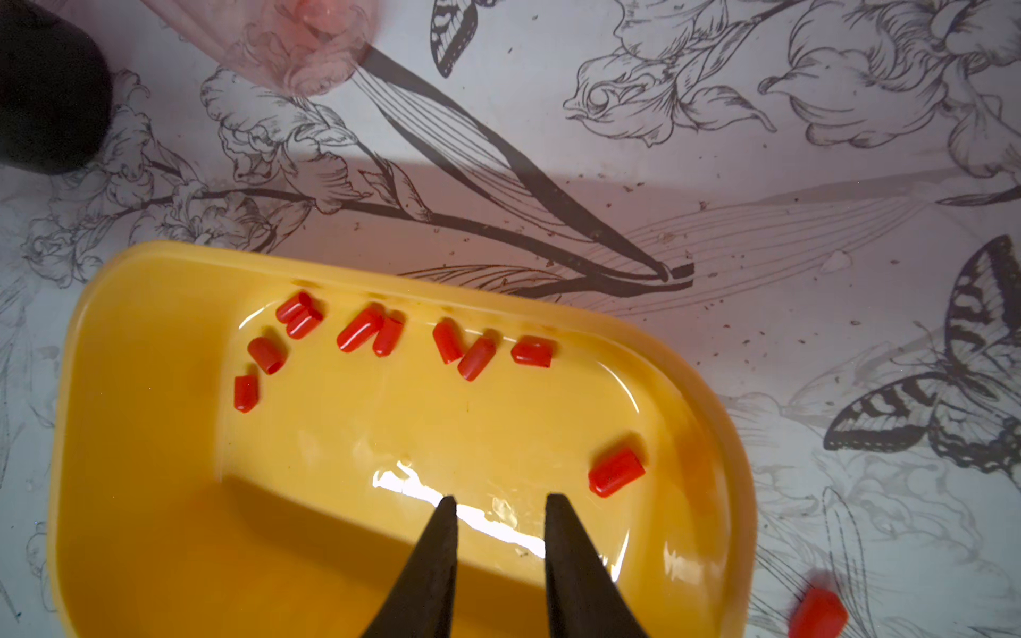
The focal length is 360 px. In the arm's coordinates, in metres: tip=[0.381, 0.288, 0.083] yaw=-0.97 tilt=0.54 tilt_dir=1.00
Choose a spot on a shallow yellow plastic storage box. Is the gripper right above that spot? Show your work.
Shallow yellow plastic storage box: at (232, 523)
Where the gripper would land: (538, 438)
Gap right in the picture ≈ -0.168 m
Gap up in the picture ≈ -0.056 m
Picture right, in the arm's axes = (cos(yaw), sin(yaw)) = (cos(-0.97), sin(-0.97)) = (0.565, -0.825)
Picture up, in the arm's axes = (-sin(yaw), cos(yaw)) = (0.825, 0.565)
Move = gap right × picture right + gap up × picture up = -0.168 × (0.565, -0.825) + (-0.056) × (0.825, 0.565) = (-0.141, 0.107) m
New position = tip + move = (0.381, 0.288) + (-0.141, 0.107) = (0.240, 0.395) m
Length of the move = √((-0.141)² + 0.107²) = 0.177 m
Lined up (within 0.02 m)? 0.177 ≥ 0.02, so no
